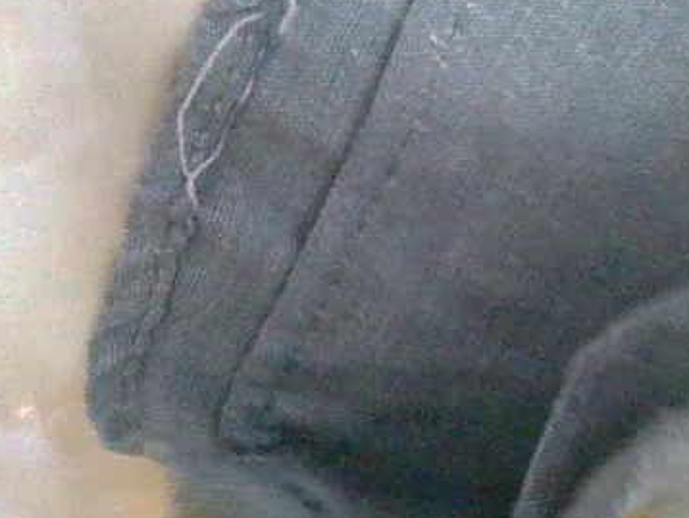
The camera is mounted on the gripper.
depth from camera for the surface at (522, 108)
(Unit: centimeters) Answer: 7.9
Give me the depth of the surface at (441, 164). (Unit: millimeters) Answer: 79
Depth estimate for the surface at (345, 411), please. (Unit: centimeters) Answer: 8.7
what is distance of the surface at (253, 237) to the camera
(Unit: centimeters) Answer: 8.0
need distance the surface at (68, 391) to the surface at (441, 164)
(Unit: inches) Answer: 1.9
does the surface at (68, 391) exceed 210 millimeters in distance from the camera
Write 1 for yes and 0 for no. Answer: 0
